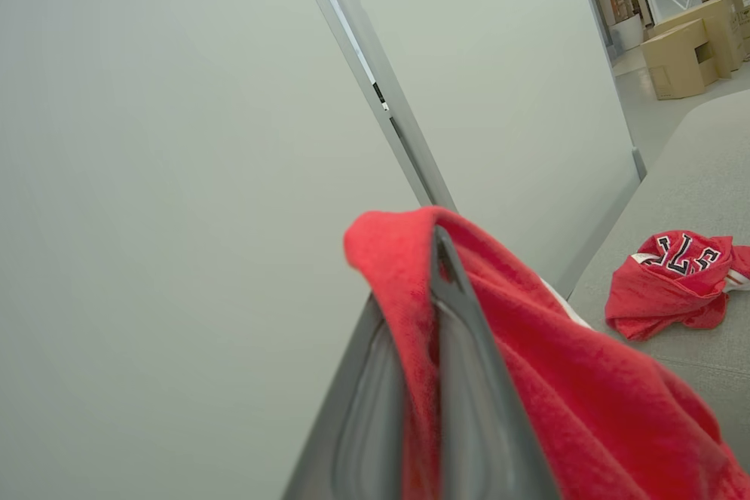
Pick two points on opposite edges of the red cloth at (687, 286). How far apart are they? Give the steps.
Physical span ≈ 12.3 cm
Endpoints: (678, 231), (695, 327)
Span in the image = √((695 - 678)² + (327 - 231)²) = 97 px
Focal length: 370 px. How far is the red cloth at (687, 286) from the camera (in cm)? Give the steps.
Depth = focal length · physical span / span in the image = 370 · 12.3 / 97 = 46.9 cm
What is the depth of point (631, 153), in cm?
133.5
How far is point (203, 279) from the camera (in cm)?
49.1
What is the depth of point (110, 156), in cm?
42.8
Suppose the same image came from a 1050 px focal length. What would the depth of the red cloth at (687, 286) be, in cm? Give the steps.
Depth = focal length · physical span / span in the image = 1050 · 12.3 / 97 = 133.1 cm
